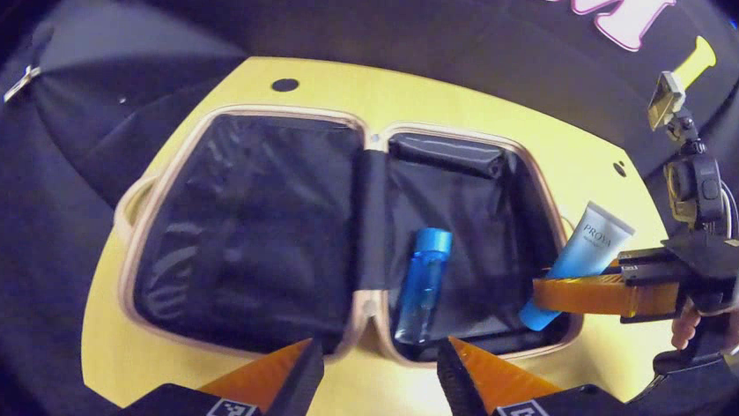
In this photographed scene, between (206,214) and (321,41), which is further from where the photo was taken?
(321,41)

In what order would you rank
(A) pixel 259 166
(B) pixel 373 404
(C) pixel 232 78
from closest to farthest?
1. (B) pixel 373 404
2. (A) pixel 259 166
3. (C) pixel 232 78

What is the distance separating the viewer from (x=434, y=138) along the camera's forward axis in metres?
0.359

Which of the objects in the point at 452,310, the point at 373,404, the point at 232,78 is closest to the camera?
the point at 373,404

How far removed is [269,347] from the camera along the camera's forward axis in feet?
0.660

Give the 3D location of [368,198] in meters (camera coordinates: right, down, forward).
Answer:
(-0.001, -0.010, 0.280)

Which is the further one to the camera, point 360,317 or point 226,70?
point 226,70

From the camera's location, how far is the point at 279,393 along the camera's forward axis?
7.8 centimetres

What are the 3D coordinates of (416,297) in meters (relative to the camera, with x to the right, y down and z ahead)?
(0.046, 0.100, 0.263)

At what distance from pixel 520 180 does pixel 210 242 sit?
15.24 inches

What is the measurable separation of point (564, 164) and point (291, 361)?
22.86 inches

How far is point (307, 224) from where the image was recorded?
11.48 inches

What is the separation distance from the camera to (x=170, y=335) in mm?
172

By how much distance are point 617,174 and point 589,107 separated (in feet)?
0.668

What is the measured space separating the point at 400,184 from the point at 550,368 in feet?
1.079

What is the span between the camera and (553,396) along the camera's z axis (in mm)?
56

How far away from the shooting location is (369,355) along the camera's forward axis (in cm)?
23.1

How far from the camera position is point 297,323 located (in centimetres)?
22.4

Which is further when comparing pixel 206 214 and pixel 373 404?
pixel 206 214

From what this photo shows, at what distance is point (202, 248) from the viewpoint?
25.5cm

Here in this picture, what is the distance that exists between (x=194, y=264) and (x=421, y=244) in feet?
0.789

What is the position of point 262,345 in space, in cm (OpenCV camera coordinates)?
(-9.3, 13.2, 20.2)

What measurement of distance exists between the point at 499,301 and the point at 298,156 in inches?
12.19
